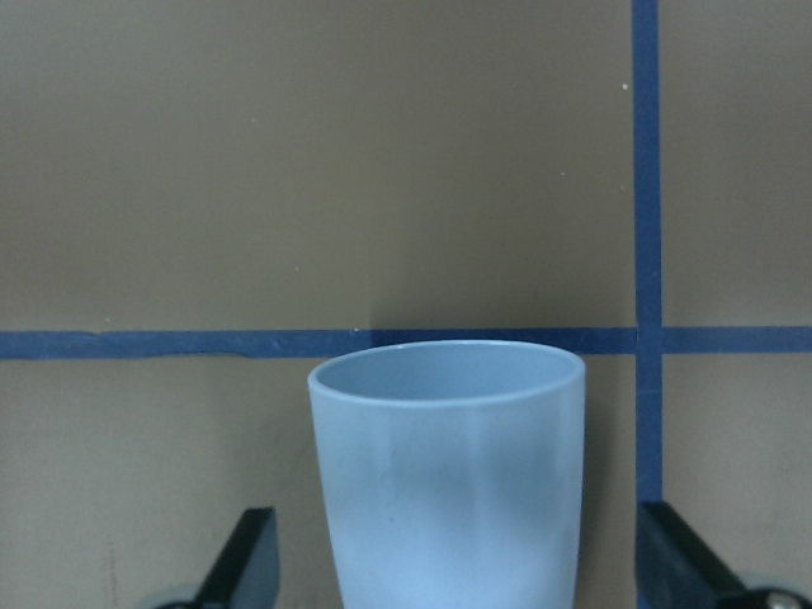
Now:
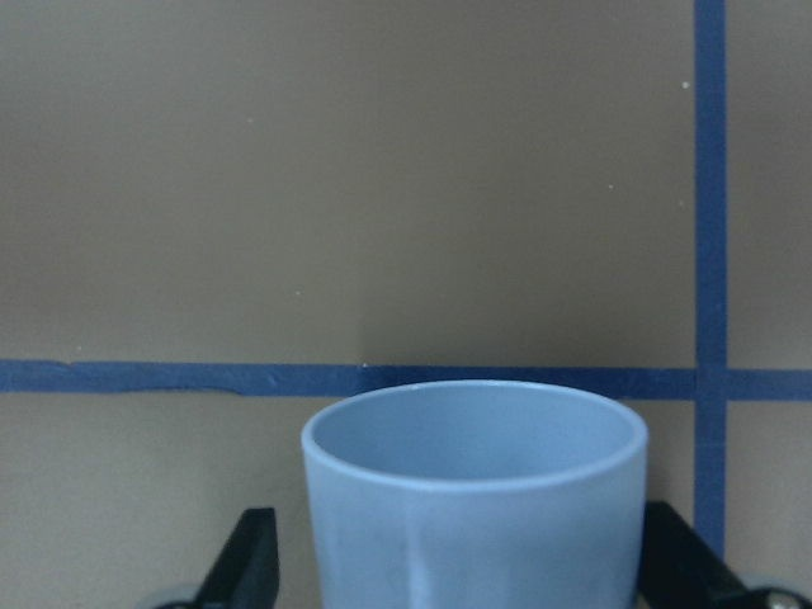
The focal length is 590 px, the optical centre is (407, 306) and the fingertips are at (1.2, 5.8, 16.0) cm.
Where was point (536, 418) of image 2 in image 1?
[501, 369]
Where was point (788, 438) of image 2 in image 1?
[714, 384]
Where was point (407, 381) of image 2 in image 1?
[393, 342]
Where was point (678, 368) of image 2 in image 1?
[621, 327]
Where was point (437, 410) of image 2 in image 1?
[417, 365]
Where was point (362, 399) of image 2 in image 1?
[354, 356]
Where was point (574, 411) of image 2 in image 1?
[531, 360]
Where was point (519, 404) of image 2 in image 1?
[486, 357]
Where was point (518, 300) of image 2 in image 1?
[485, 271]
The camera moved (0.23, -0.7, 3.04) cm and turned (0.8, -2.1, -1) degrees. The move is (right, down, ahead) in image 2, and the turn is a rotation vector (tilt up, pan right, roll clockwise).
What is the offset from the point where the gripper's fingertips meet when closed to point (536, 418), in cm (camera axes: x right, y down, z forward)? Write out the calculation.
Match in image 1: (501, 369)
Lens distortion: small
Without the rotation = (501, 369) rotated by (-0.8, 2.1, 1) degrees = (522, 380)
Parallax in y = 380 - 418 = -38 px
Pixels from centre = 380 - 306 = 74 px
Depth = (focal length * move down - pixels from centre * move ahead) / parallax = (590 * (-0.7) - 74 * 3.04) / (-38) = (-413 - 224.96) / (-38) = -637.96 / (-38) = 16.8 cm
Right of the camera = (x - centre x) * depth / focal length = (536 - 407) * 16.8 / 590 = 3.7 cm
Down from the camera = (y - centre y) * depth / focal length = (418 - 306) * 16.8 / 590 = 3.2 cm
From the fingertips = (right, down, depth) - fingertips = (3.7, 3.2, 16.8) - (1.2, 5.8, 16.0) = (2.5, -2.6, 0.8) cm
Is that point where the fingertips would close? no
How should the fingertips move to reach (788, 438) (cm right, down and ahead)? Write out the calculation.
Match in image 1: (714, 384)
Lens distortion: small
Without the rotation = (714, 384) rotated by (-0.8, 2.1, 1) degrees = (741, 400)
Parallax in x = 741 - 788 = -47 px
Pixels from centre = 741 - 407 = 334 px
Depth = (focal length * move right - pixels from centre * move ahead) / parallax = (590 * 0.23 - 334 * 3.04) / (-47) = (135.7 - 1015.36) / (-47) = -879.66 / (-47) = 18.7 cm
Right of the camera = (x - centre x) * depth / focal length = (788 - 407) * 18.7 / 590 = 12.1 cm
Down from the camera = (y - centre y) * depth / focal length = (438 - 306) * 18.7 / 590 = 4.2 cm
From the fingertips = (right, down, depth) - fingertips = (12.1, 4.2, 18.7) - (1.2, 5.8, 16.0) = (10.9, -1.6, 2.7) cm
Is that point where the fingertips would close? no
